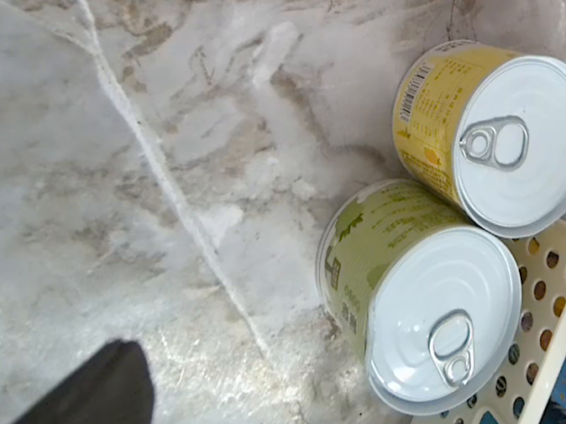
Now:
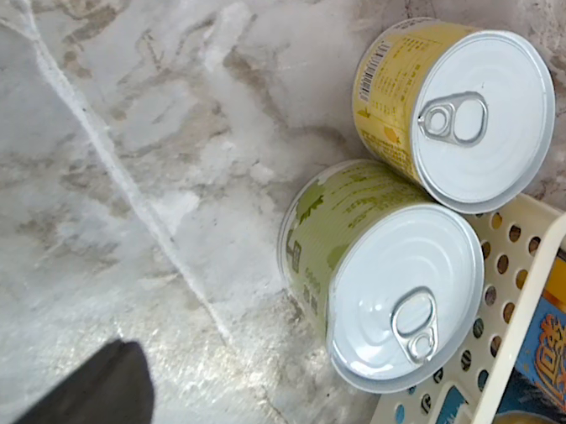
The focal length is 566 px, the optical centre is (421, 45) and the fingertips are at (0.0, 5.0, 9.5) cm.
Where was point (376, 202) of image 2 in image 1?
[416, 223]
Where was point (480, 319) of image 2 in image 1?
[516, 345]
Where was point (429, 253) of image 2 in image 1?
[467, 276]
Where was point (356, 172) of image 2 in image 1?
[395, 192]
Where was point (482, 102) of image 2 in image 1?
[523, 126]
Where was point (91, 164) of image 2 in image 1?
[143, 176]
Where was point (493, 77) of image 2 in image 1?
[534, 102]
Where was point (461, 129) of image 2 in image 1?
[502, 153]
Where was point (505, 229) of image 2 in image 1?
[542, 255]
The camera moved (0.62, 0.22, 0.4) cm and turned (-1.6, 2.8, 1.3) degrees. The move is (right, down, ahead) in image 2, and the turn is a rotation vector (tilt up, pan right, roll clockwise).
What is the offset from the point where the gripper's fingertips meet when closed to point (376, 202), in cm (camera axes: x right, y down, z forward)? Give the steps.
In image 1: (416, 223)
Lens distortion: small
Without the rotation = (416, 223) rotated by (1.6, -2.8, -1.3) degrees = (392, 206)
Disparity in x = 392 - 376 = 16 px
Pixels from centre = 392 - 421 = -29 px
Depth = (focal length × move right - pixels from centre × move ahead) / disparity = (566 × 0.62 - (-29) × 0.4) / 16 = (350.92 - (-11.6)) / 16 = 362.52 / 16 = 22.7 cm
Right of the camera ≈ -1.8 cm
Down from the camera ≈ 5.9 cm
Offset = (right, down, depth) - fingertips = (-1.8, 5.9, 22.7) - (0.0, 5.0, 9.5) = (-1.8, 0.9, 13.2) cm
Would closing now pinch that exact spot? no
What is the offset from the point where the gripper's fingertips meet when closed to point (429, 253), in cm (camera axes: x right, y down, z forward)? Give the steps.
In image 1: (467, 276)
Lens distortion: small
Without the rotation = (467, 276) rotated by (1.6, -2.8, -1.3) degrees = (444, 256)
Disparity in x = 444 - 429 = 15 px
Pixels from centre = 444 - 421 = 23 px
Depth = (focal length × move right - pixels from centre × move ahead) / disparity = (566 × 0.62 - 23 × 0.4) / 15 = (350.92 - 9.2) / 15 = 341.72 / 15 = 22.8 cm
Right of the camera ≈ 0.3 cm
Down from the camera ≈ 7.9 cm
Offset = (right, down, depth) - fingertips = (0.3, 7.9, 22.8) - (0.0, 5.0, 9.5) = (0.3, 2.9, 13.3) cm
Would closing now pinch that exact spot? no
